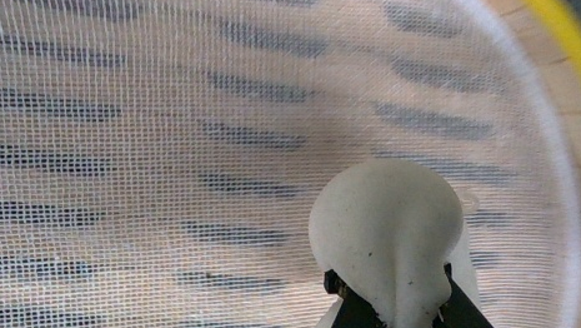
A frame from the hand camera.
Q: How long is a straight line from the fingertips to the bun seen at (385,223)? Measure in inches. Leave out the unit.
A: 0.9
